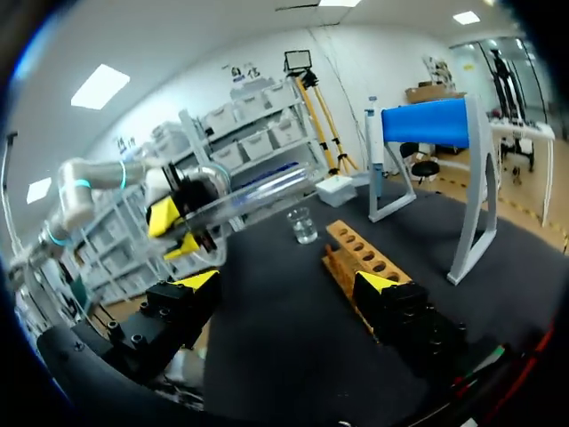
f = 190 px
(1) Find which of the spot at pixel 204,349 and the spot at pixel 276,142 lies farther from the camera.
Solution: spot at pixel 276,142
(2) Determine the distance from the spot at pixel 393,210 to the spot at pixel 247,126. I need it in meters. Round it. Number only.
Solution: 2.0
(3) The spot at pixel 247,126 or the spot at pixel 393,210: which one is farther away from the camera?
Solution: spot at pixel 247,126
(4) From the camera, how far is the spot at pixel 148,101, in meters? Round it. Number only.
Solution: 1.8
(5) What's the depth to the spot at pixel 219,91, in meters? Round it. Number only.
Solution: 2.0
